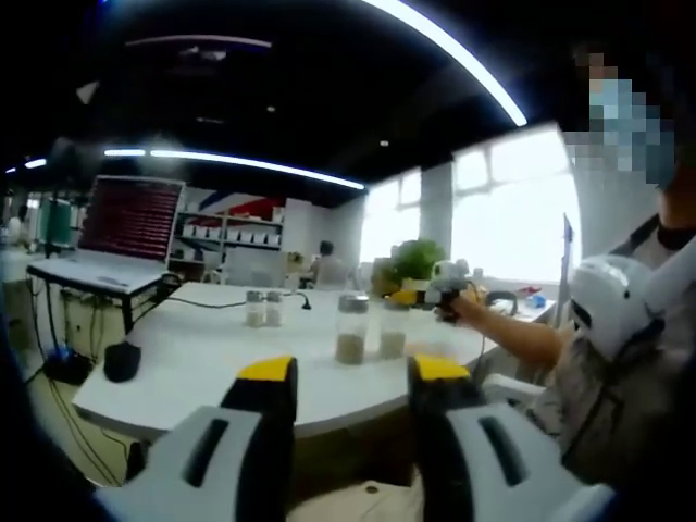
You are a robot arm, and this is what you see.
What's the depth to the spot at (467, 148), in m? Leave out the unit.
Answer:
2.66
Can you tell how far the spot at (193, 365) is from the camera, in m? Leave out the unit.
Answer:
0.26
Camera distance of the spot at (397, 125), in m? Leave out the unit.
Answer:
2.79
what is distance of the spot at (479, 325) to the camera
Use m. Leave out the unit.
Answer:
0.41
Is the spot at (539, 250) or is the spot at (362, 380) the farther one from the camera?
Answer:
spot at (539, 250)
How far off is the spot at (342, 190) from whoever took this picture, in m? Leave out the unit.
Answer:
5.59
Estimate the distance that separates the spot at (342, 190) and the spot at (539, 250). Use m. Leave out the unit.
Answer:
4.70
